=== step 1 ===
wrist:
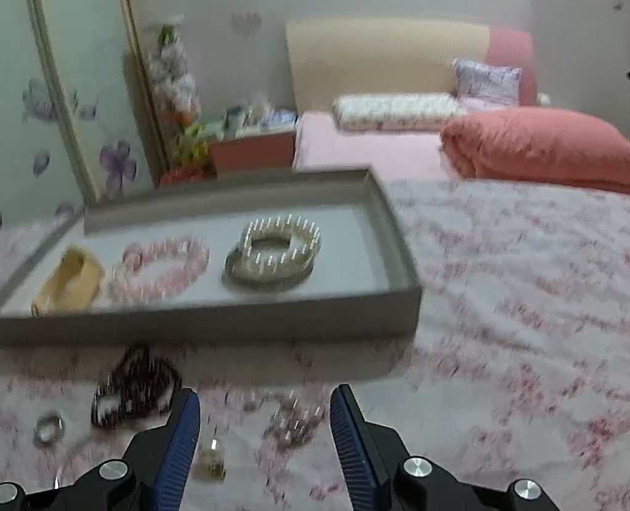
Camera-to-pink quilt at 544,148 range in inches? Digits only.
38.2
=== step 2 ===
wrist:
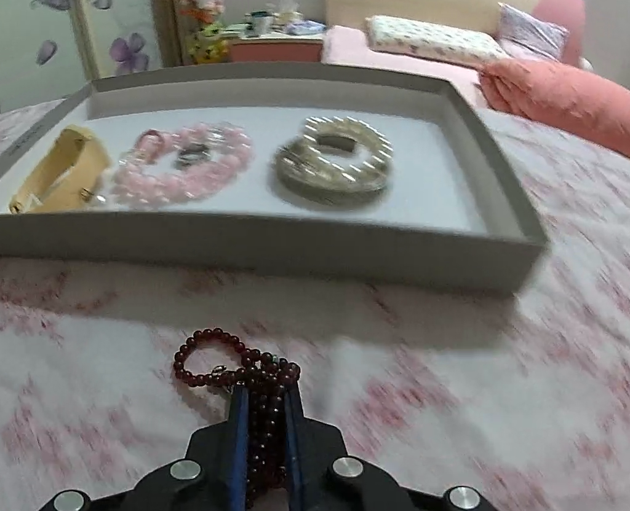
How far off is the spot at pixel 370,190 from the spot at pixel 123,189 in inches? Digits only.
5.7
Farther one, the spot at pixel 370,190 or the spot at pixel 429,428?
spot at pixel 370,190
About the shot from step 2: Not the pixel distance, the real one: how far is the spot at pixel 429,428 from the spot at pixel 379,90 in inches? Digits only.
10.4
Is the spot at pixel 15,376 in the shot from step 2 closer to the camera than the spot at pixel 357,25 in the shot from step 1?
yep
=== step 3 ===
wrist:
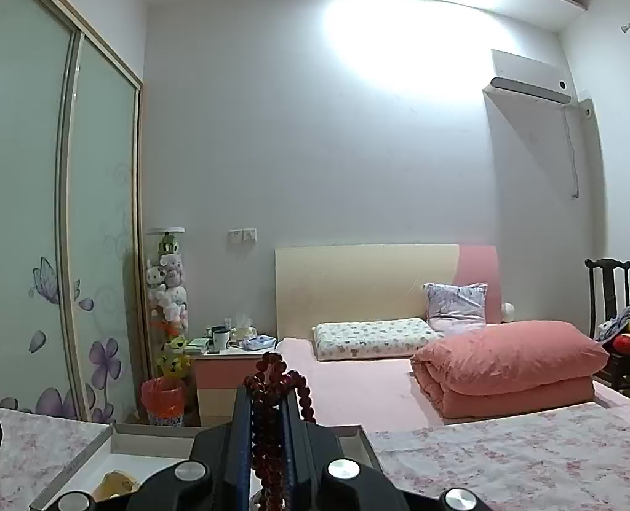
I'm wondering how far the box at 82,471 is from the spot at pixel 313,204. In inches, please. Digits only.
84.9
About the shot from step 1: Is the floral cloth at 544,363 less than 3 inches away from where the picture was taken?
nope
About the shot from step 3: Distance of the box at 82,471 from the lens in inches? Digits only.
12.2
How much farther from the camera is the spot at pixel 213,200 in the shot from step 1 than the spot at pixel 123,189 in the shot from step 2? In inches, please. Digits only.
6.9
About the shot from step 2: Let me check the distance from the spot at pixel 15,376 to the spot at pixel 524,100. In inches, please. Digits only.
46.8
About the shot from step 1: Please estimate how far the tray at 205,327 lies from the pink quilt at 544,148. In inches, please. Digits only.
45.0
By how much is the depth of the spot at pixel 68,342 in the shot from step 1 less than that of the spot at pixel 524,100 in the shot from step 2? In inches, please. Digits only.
26.9
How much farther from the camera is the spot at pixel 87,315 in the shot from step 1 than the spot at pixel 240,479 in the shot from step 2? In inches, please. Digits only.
5.3
